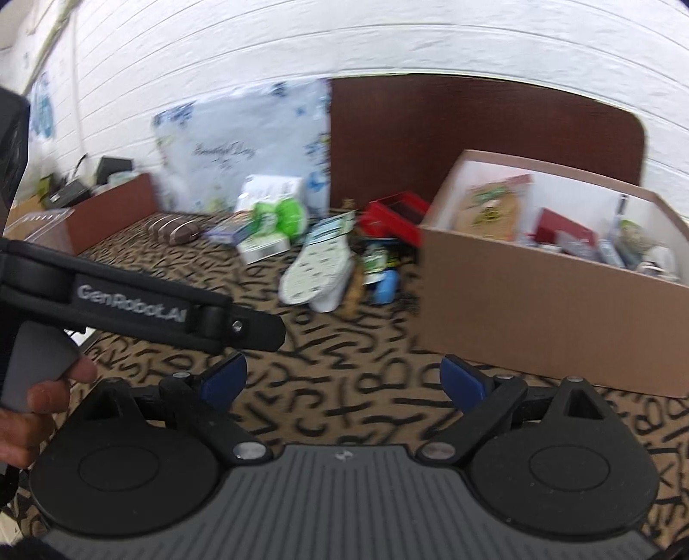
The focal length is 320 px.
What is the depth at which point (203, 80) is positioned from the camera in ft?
1.694

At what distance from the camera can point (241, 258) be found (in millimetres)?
458

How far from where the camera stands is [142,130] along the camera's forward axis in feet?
2.076

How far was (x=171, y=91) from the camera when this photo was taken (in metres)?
0.551

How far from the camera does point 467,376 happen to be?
0.336 feet

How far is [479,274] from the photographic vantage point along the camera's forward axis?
209mm

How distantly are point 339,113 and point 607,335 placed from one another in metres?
0.430

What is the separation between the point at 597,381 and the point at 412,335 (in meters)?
0.180

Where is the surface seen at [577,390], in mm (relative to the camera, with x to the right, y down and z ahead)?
(69, 31, 76)

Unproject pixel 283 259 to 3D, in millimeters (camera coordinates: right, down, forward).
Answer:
(-89, -40, 440)

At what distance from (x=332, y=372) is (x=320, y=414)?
44 mm

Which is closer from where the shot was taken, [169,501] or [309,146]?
[169,501]

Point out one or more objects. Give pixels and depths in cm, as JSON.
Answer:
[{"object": "wall", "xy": [387, 38], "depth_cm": 37.2}, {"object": "cardboard box", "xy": [538, 310], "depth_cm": 20.1}]

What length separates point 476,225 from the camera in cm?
30.5

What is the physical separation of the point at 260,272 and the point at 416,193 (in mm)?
244

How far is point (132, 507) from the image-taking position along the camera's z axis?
3.5cm

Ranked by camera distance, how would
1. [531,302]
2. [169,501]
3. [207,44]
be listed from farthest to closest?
[207,44] → [531,302] → [169,501]

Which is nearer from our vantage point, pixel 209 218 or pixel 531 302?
pixel 531 302
